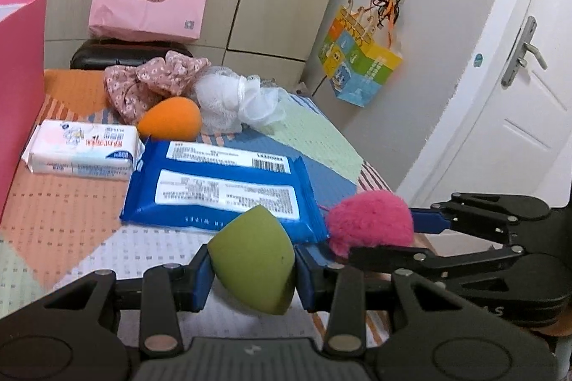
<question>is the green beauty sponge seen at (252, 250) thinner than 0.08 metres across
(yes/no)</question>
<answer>Yes</answer>
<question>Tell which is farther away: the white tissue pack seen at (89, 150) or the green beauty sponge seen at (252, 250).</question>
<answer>The white tissue pack is farther.</answer>
